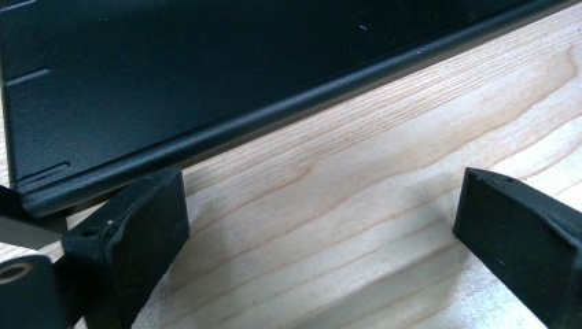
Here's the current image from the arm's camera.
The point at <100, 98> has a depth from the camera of 13.2 cm.
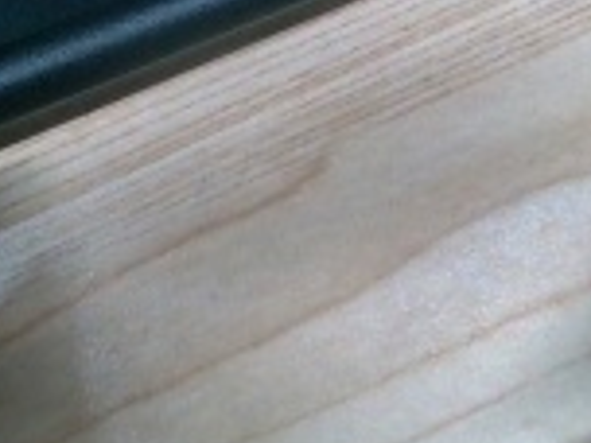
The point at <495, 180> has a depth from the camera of 12.9 cm.
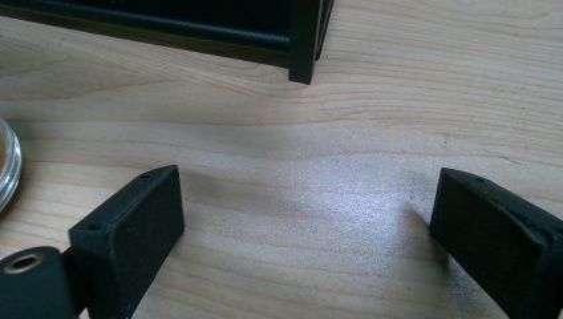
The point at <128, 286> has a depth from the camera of 6.5 cm.
